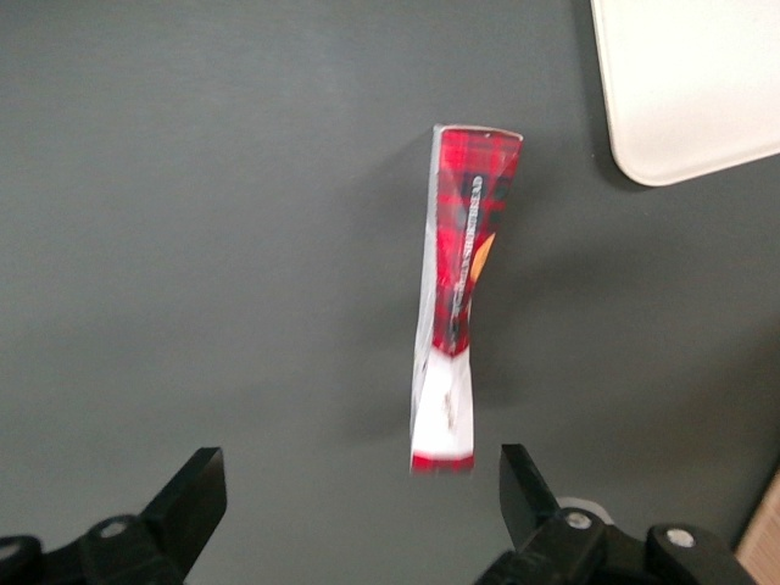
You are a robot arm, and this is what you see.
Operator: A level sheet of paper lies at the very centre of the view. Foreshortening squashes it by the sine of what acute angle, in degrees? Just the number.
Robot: 70
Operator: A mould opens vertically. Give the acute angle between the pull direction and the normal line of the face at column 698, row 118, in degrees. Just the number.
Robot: 2
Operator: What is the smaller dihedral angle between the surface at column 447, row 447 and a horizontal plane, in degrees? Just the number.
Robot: 3
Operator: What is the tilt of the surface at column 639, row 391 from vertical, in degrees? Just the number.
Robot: 90
